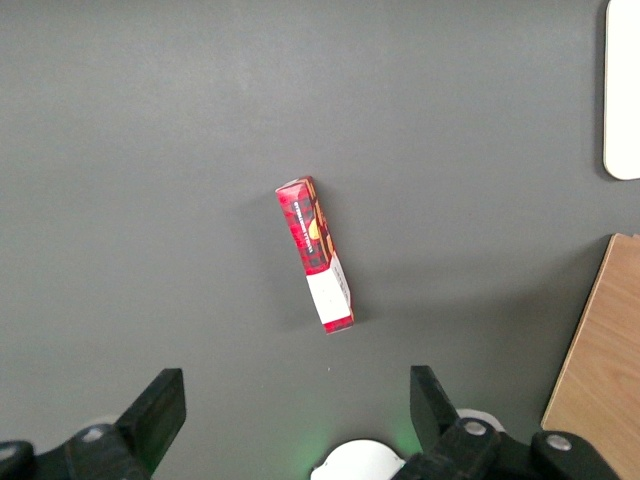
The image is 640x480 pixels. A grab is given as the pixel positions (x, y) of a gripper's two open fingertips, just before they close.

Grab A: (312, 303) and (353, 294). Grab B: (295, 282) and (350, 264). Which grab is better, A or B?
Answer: B

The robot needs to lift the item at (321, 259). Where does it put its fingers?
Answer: [[297, 261], [334, 249]]

